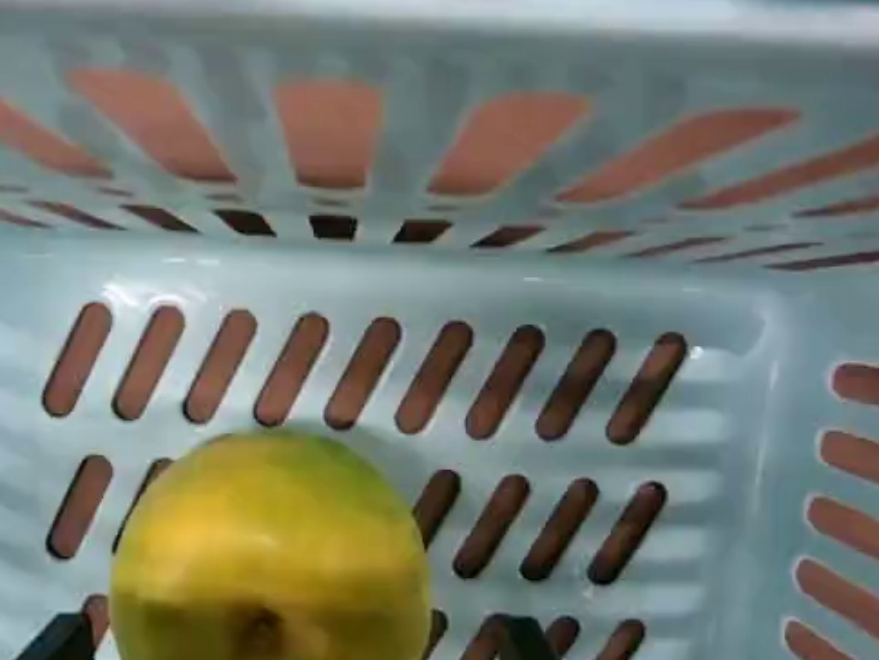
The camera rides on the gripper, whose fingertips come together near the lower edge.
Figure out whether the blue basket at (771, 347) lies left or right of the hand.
Right.

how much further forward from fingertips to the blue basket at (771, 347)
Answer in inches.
2.5 in.

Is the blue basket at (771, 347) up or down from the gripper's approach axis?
Up.

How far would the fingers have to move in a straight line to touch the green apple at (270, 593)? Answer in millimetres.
10 mm.

